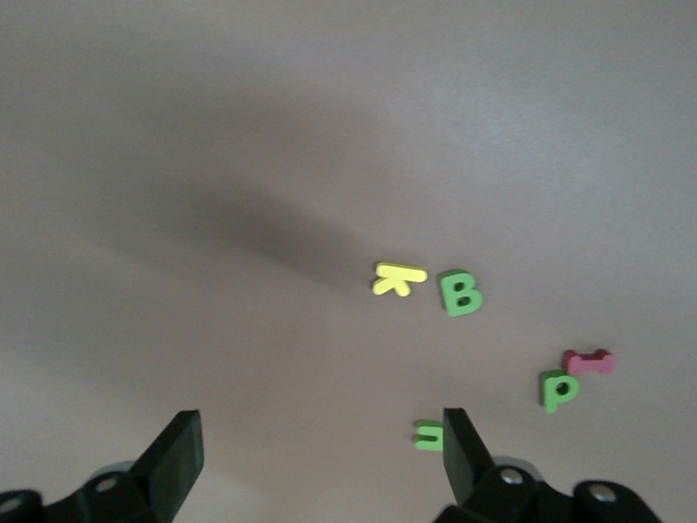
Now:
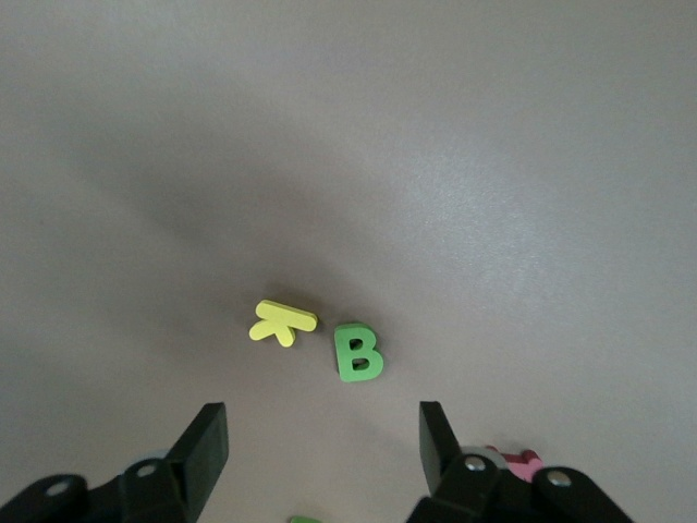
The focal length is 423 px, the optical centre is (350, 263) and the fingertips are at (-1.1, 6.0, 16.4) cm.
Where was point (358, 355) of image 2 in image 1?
[461, 295]
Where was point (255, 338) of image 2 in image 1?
[378, 293]
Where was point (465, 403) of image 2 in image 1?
[548, 319]
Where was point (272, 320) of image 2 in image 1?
[391, 277]
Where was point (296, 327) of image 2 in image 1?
[410, 280]
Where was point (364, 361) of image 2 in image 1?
[466, 299]
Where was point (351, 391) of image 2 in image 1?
[457, 323]
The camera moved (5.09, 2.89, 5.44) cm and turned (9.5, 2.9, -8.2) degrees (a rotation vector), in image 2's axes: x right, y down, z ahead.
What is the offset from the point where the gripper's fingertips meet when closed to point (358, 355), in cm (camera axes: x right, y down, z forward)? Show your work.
Same point in image 1: (461, 295)
Lens distortion: small
Corrected for the turn = (461, 295) rotated by (-9.5, -2.9, 8.2) degrees = (431, 381)
Disparity in x = 431 - 358 = 73 px
Pixels from centre = 431 - 350 = 81 px
Depth = (focal length · move right - pixels from centre · move ahead) / disparity = (423 · 5.09 - 81 · 5.44) / 73 = (2153.07 - 440.64) / 73 = 1712.43 / 73 = 23.5 cm
Right of the camera = (x - centre x) · depth / focal length = (358 - 350) · 23.5 / 423 = 0.4 cm
Down from the camera = (y - centre y) · depth / focal length = (355 - 263) · 23.5 / 423 = 5.1 cm
From the fingertips = (right, down, depth) - fingertips = (0.4, 5.1, 23.5) - (-1.1, 6.0, 16.4) = (1.5, -0.9, 7.1) cm
Would closing now pinch that exact spot? no
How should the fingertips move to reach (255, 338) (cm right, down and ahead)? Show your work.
Same point in image 1: (378, 293)
Lens distortion: small
Corrected for the turn = (378, 293) rotated by (-9.5, -2.9, 8.2) degrees = (347, 367)
Disparity in x = 347 - 255 = 92 px
Pixels from centre = 347 - 350 = -3 px
Depth = (focal length · move right - pixels from centre · move ahead) / disparity = (423 · 5.09 - (-3) · 5.44) / 92 = (2153.07 - (-16.32)) / 92 = 2169.39 / 92 = 23.6 cm
Right of the camera = (x - centre x) · depth / focal length = (255 - 350) · 23.6 / 423 = -5.3 cm
Down from the camera = (y - centre y) · depth / focal length = (338 - 263) · 23.6 / 423 = 4.2 cm
From the fingertips = (right, down, depth) - fingertips = (-5.3, 4.2, 23.6) - (-1.1, 6.0, 16.4) = (-4.2, -1.8, 7.2) cm
Would closing now pinch that exact spot? no
